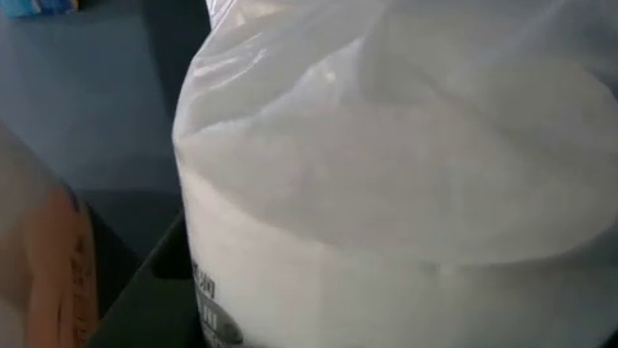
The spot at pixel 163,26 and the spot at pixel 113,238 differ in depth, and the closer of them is the spot at pixel 113,238.
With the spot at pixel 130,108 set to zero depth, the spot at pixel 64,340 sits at -9.8 centimeters.
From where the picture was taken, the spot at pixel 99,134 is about 28.0 centimeters away.
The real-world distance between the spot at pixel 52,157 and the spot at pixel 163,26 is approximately 13.3 centimeters.
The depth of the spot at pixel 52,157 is 26.9 centimeters.
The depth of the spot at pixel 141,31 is 33.1 centimeters.
